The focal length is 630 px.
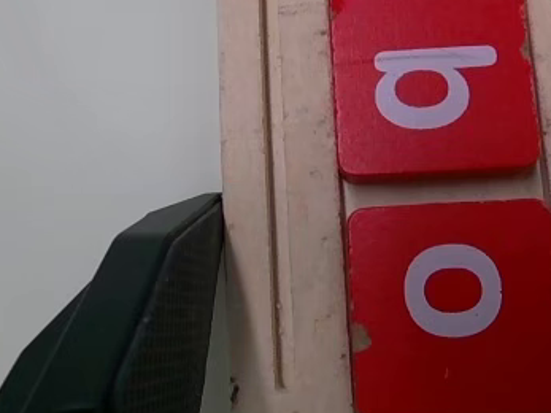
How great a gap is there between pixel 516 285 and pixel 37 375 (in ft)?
0.20

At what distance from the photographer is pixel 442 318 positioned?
0.09 m

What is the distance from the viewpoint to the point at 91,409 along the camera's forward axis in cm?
6.2

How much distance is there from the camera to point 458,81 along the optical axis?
0.09 metres

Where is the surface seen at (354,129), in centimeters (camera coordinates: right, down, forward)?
(1.2, -1.2, 9.4)

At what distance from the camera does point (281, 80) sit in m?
0.10

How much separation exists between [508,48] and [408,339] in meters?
0.05

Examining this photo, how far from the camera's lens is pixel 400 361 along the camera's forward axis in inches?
3.44

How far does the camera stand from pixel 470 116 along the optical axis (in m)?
0.09

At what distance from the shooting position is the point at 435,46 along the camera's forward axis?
3.66 inches

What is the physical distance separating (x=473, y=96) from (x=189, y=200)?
4.5 cm

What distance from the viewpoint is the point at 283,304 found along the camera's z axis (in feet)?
0.31

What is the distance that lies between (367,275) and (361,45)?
0.04 m

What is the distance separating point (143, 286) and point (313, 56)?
1.85 inches

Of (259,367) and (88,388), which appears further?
(259,367)

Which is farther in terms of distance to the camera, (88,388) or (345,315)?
(345,315)

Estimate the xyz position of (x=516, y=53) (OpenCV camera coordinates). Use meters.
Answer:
(0.037, -0.024, 0.091)

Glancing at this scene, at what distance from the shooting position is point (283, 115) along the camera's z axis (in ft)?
0.32

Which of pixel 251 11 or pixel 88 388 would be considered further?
pixel 251 11

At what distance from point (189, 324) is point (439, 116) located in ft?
0.15

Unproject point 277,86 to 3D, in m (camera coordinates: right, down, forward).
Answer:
(0.000, -0.019, 0.100)
